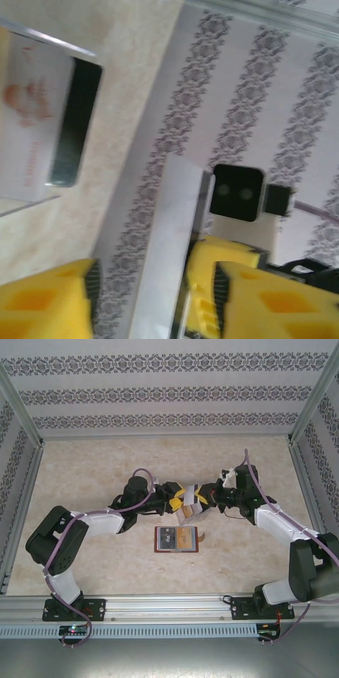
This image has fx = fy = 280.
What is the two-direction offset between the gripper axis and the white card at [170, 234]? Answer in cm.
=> 0.5 cm right / 0.1 cm up
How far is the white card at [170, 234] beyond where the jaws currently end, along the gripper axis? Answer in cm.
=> 1.9 cm
